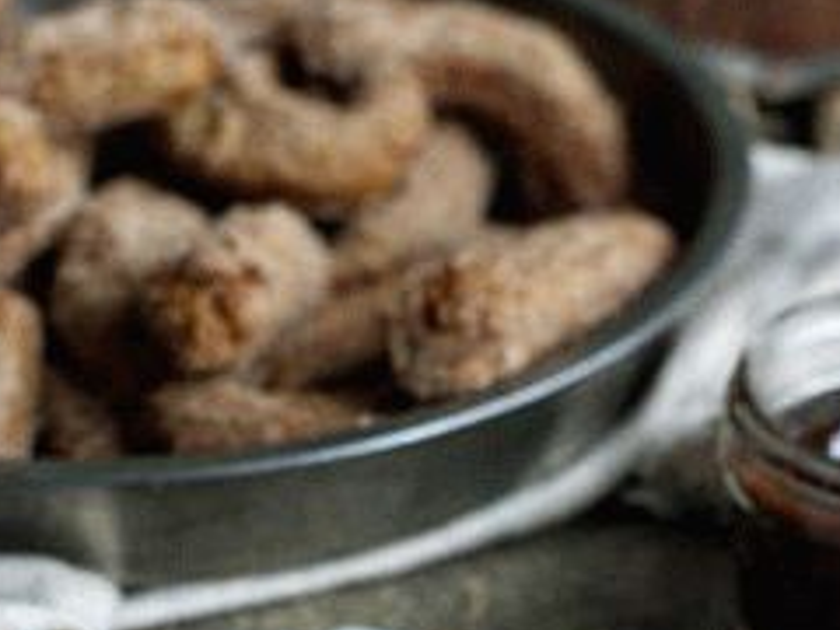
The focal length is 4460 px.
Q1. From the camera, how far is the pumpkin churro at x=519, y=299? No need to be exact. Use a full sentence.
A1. The camera depth at the pumpkin churro at x=519, y=299 is 38 inches.

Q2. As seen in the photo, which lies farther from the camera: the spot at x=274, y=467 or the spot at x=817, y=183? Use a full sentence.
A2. Of the spot at x=274, y=467 and the spot at x=817, y=183, the one farther from the camera is the spot at x=817, y=183.

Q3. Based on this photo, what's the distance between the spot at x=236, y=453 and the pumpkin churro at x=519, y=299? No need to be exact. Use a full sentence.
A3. The spot at x=236, y=453 and the pumpkin churro at x=519, y=299 are 3 inches apart.

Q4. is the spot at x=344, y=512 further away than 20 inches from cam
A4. Yep.

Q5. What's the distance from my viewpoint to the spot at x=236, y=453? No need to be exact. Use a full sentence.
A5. In this image, the depth of the spot at x=236, y=453 is roughly 36 inches.

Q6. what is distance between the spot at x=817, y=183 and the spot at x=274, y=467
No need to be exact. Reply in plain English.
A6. Straight-line distance, the spot at x=817, y=183 to the spot at x=274, y=467: 9 inches.

